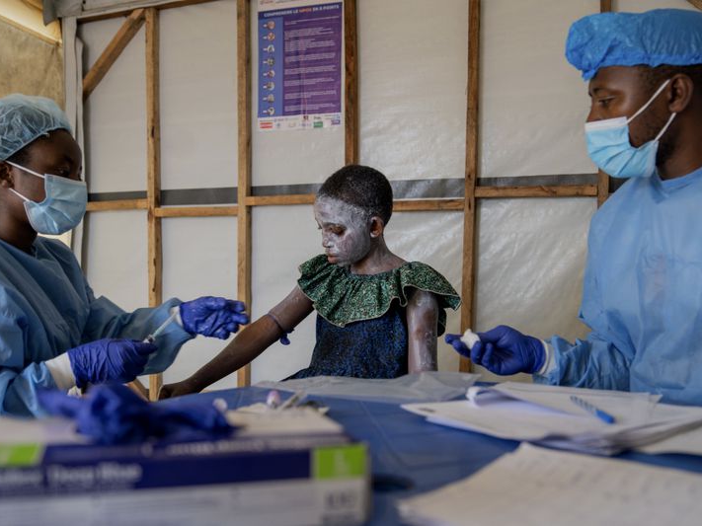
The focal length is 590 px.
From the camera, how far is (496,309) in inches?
134

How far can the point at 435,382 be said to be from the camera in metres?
1.39

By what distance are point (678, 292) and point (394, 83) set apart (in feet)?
8.14

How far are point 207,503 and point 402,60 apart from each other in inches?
133

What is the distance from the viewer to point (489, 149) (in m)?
3.42

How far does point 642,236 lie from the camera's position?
1595 millimetres

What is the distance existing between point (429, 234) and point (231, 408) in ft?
8.33

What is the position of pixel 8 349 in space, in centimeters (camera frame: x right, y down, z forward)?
(-90, 23, 155)

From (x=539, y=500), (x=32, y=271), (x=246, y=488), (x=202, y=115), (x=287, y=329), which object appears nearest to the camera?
(x=246, y=488)

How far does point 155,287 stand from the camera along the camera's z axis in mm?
4176

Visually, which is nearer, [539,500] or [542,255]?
[539,500]

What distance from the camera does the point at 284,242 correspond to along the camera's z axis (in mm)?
3870

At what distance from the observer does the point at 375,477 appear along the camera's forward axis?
74 centimetres

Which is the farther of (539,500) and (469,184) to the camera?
(469,184)

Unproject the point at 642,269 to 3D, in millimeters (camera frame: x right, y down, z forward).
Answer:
(775, 18, 1564)

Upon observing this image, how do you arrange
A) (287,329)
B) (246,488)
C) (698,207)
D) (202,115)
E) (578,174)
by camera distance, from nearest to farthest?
(246,488) < (698,207) < (287,329) < (578,174) < (202,115)

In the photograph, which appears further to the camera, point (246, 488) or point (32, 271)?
point (32, 271)

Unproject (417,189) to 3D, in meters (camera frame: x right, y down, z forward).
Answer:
(0.40, -0.44, 3.56)

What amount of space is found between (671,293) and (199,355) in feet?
10.8

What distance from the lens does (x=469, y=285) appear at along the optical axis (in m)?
3.39

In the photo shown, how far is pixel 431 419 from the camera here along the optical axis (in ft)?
3.39

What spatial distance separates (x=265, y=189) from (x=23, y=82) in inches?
71.0

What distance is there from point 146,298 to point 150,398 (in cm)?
71
